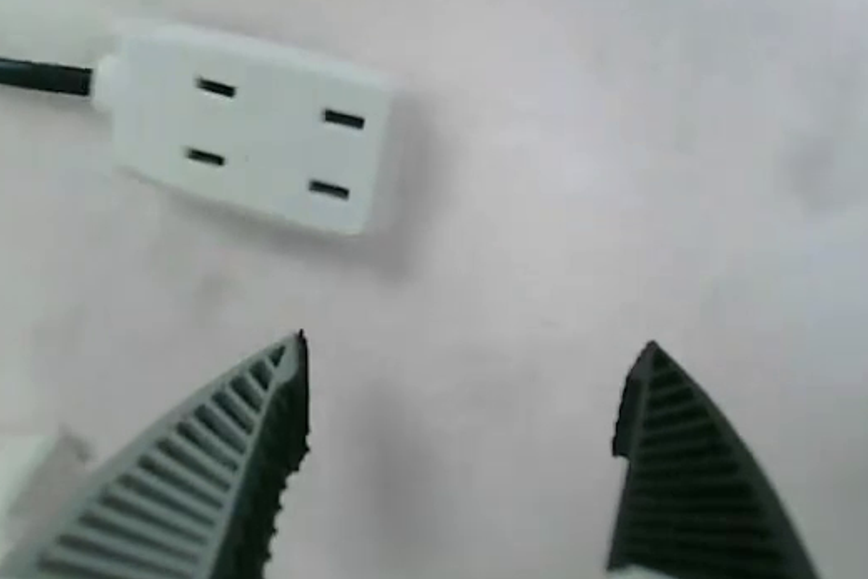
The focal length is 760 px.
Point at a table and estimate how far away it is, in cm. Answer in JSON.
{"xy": [686, 22], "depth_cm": 11.8}
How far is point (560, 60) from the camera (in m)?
0.122
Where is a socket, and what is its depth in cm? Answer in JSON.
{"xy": [256, 129], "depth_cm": 12.7}
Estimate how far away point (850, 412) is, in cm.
14.0
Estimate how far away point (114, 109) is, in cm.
12.9
